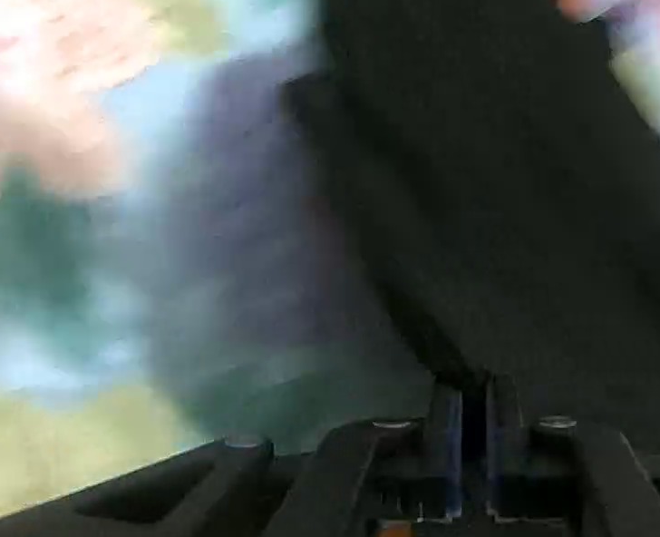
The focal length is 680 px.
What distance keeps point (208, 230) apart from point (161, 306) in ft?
0.110

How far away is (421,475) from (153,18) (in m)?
0.215

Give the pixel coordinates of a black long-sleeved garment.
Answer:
(508, 173)

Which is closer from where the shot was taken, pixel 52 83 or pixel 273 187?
pixel 52 83

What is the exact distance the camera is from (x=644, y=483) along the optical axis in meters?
0.078

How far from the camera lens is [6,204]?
184mm

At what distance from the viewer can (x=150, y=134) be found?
228 mm

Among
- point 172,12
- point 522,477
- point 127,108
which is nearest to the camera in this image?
point 522,477

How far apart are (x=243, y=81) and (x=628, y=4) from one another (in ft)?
1.838

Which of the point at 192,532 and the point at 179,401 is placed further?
the point at 179,401

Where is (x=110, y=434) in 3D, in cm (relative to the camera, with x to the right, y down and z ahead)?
(-6.2, 4.5, 17.8)

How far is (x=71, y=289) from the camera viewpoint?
0.188m

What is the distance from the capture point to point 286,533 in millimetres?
73

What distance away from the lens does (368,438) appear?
9.9cm

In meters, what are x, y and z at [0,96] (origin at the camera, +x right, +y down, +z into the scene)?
(-0.108, -0.052, 0.194)

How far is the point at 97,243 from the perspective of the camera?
19.9cm

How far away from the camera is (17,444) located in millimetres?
162
